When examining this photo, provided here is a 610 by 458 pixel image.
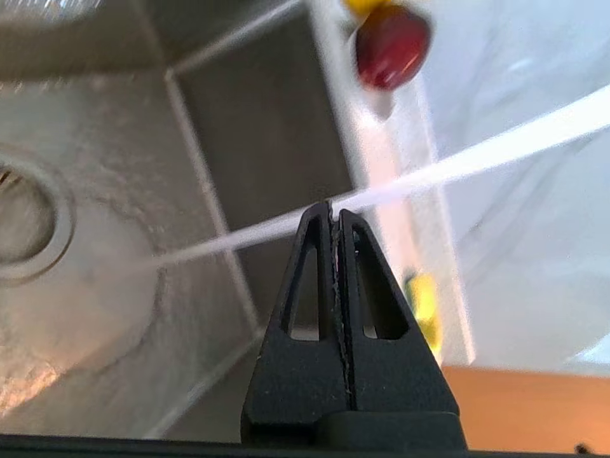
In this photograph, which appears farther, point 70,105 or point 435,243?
point 435,243

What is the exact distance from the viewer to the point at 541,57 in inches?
17.67

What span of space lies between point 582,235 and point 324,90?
34.1cm

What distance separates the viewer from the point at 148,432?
1.412 feet

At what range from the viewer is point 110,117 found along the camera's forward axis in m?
0.449

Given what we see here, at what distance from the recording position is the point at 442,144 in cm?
52.4

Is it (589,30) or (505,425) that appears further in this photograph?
(505,425)

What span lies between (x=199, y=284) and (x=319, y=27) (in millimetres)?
328

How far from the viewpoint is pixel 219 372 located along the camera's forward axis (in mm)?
524

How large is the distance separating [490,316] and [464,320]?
35 millimetres

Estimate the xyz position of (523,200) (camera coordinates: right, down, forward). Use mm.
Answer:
(263, -35, 502)

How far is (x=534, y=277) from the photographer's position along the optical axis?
0.526 m

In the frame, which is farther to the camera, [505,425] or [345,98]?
[505,425]

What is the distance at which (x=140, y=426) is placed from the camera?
0.420m

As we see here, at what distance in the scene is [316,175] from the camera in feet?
1.584

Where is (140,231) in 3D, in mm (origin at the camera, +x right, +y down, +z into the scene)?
(-186, 3, 460)

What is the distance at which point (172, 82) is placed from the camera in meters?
0.524

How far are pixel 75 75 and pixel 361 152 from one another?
308mm

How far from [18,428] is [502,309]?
556 mm

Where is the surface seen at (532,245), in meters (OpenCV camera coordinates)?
(0.280, 0.021, 0.515)

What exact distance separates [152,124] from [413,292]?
372mm
